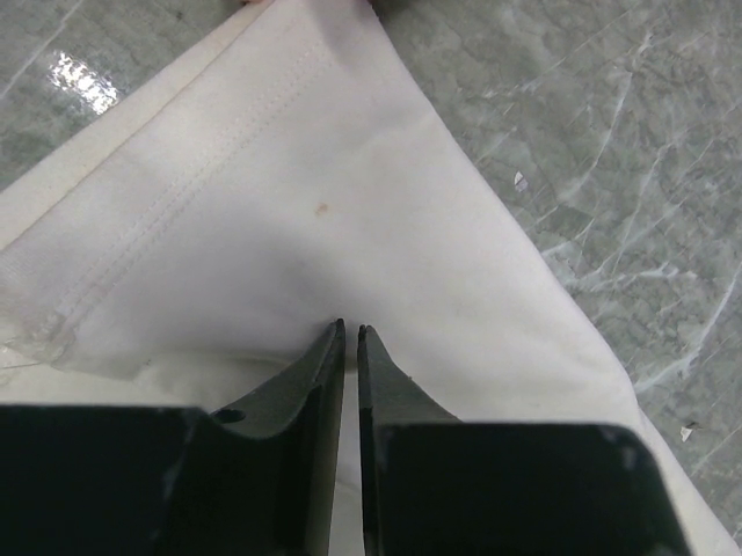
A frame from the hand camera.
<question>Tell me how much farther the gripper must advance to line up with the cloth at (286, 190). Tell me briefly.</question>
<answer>That'd be 3 cm.</answer>
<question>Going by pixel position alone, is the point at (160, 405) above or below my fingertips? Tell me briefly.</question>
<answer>The point at (160, 405) appears below the fingertips in the camera image.</answer>
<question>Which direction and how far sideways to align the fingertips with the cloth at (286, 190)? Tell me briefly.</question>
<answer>For the cloth at (286, 190): 2 cm left.</answer>
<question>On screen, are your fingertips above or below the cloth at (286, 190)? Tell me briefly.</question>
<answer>In the picture, the fingertips are below the cloth at (286, 190).</answer>
